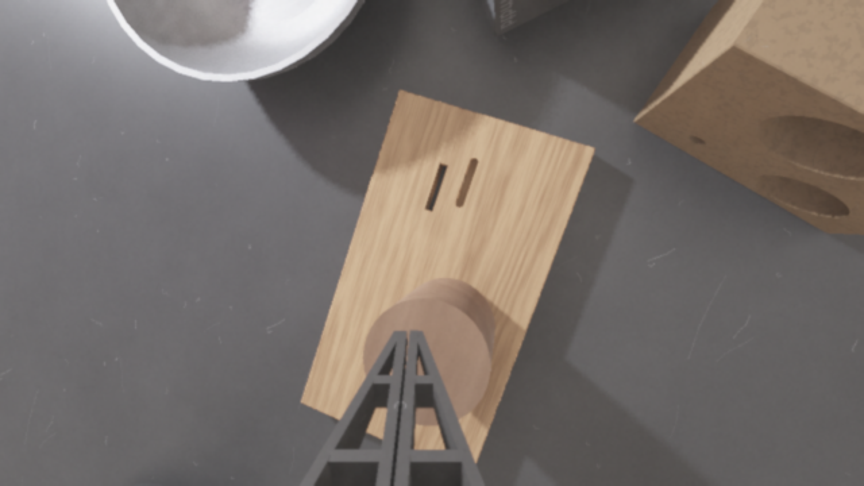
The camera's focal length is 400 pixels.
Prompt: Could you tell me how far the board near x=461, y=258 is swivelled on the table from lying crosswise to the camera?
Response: 71°

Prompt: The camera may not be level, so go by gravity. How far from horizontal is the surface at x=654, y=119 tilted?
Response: 90°

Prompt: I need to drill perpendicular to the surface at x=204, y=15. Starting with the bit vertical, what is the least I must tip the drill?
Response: 35°

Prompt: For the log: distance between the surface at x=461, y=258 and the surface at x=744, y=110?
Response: 13.3 cm

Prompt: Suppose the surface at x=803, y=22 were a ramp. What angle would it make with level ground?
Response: 0°

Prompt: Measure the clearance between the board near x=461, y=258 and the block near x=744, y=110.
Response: 2.5 cm

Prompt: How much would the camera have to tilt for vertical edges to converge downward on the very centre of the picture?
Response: 11°

